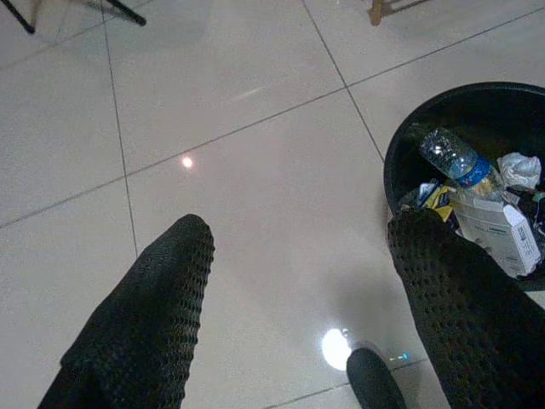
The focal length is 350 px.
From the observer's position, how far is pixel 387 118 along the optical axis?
2.475 ft

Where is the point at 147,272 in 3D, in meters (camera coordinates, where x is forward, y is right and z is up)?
(0.070, -0.026, -0.014)

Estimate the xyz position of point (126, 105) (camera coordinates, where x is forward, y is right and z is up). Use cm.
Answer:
(92.2, -39.7, 26.3)

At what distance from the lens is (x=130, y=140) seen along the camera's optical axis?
34.83 inches

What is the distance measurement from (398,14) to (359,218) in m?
0.52

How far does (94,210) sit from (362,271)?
0.64 metres

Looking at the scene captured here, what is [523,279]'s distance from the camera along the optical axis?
0.44m

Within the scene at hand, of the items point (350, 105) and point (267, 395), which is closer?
point (267, 395)

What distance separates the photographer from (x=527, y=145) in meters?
0.50

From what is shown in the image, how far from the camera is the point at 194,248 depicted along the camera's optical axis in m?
0.08

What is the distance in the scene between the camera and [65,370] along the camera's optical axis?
0.200 feet

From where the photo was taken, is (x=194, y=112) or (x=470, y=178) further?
(x=194, y=112)

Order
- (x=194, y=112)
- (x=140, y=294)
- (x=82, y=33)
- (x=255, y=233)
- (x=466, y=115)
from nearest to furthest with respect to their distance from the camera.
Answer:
(x=140, y=294), (x=466, y=115), (x=255, y=233), (x=194, y=112), (x=82, y=33)

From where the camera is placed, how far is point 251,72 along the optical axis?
0.87 meters

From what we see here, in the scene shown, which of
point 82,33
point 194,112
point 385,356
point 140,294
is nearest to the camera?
point 140,294

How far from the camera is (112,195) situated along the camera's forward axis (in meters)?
0.85

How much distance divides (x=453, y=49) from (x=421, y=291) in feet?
2.84

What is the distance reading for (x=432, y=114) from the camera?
0.48 metres

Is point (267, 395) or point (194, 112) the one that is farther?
point (194, 112)

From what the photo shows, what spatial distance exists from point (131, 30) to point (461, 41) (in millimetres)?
878

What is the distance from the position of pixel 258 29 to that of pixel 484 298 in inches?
38.21

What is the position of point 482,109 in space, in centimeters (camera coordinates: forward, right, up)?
(48.4, 29.1, 13.2)

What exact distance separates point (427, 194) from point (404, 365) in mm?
299
